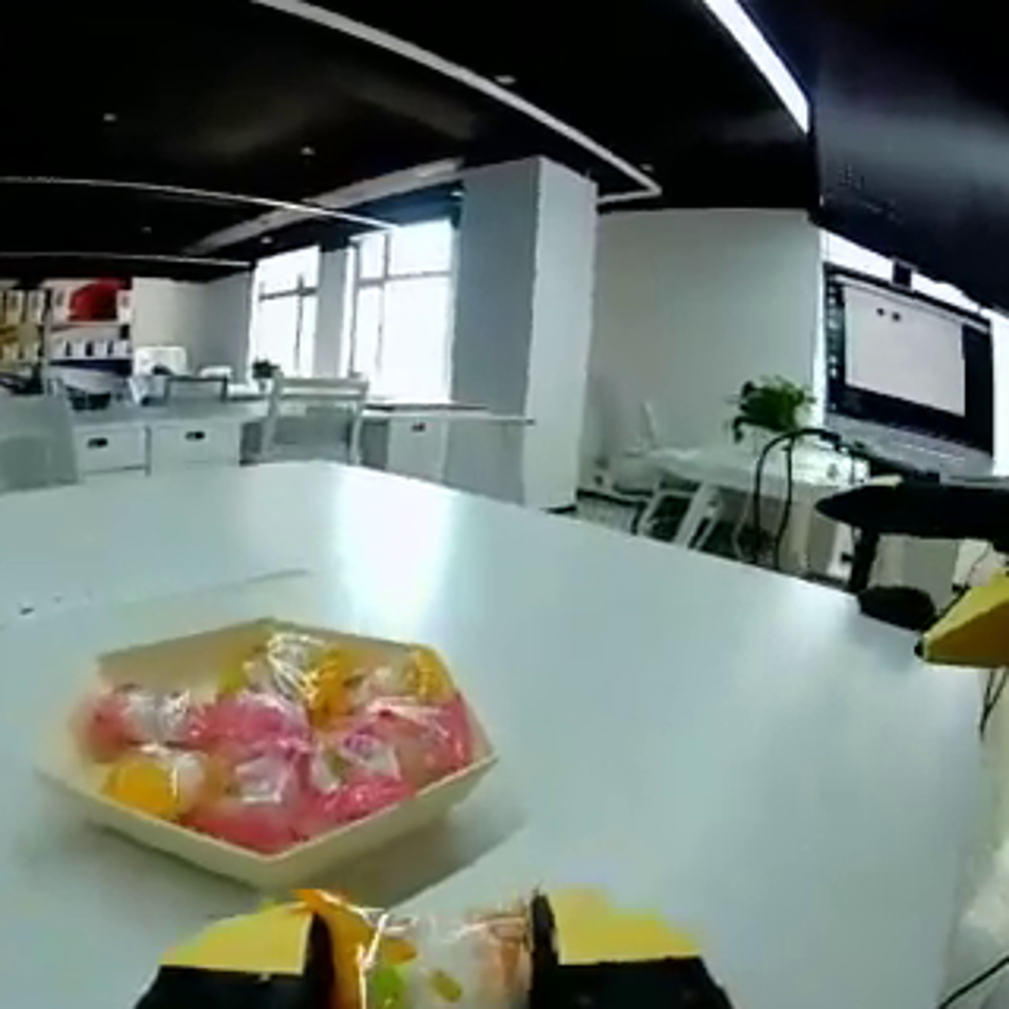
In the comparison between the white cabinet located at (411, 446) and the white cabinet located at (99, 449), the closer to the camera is the white cabinet located at (99, 449).
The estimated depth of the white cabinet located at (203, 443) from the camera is 245.9 cm.
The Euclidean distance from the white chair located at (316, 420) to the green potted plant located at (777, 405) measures 201.2 cm.
